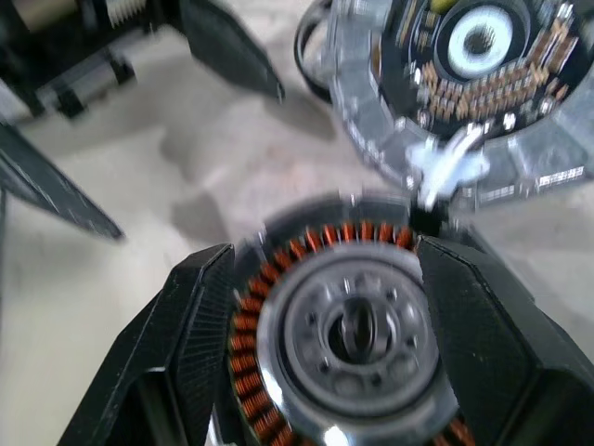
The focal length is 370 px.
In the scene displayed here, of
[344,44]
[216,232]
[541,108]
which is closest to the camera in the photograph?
[541,108]

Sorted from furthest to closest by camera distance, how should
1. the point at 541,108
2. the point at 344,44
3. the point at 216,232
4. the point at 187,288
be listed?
1. the point at 216,232
2. the point at 344,44
3. the point at 541,108
4. the point at 187,288

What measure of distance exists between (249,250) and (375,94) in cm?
7.1

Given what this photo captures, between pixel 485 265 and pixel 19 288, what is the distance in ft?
0.64

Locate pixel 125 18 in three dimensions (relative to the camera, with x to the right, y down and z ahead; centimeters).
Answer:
(-6.7, -8.3, 14.8)

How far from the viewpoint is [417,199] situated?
121mm

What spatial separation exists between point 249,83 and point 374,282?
9.1cm

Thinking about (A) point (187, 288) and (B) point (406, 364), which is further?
(B) point (406, 364)

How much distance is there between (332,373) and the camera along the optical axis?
0.11m

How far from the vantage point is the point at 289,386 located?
11.1cm

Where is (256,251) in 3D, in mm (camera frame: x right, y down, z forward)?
(-13, 10, 135)

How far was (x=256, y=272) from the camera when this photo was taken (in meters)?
0.13

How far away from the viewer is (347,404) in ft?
0.35

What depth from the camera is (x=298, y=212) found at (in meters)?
0.14

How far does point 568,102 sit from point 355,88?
61 mm

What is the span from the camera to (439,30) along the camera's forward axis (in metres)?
0.11

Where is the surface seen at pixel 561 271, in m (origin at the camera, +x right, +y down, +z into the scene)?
(0.098, 0.018, 0.133)

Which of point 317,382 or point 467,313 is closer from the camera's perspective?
point 467,313

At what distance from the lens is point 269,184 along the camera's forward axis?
18.2 cm

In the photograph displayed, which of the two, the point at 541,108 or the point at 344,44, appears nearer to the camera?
the point at 541,108

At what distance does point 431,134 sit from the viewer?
0.377ft

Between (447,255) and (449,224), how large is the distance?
43 millimetres

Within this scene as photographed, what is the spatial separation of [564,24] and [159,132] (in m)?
0.19
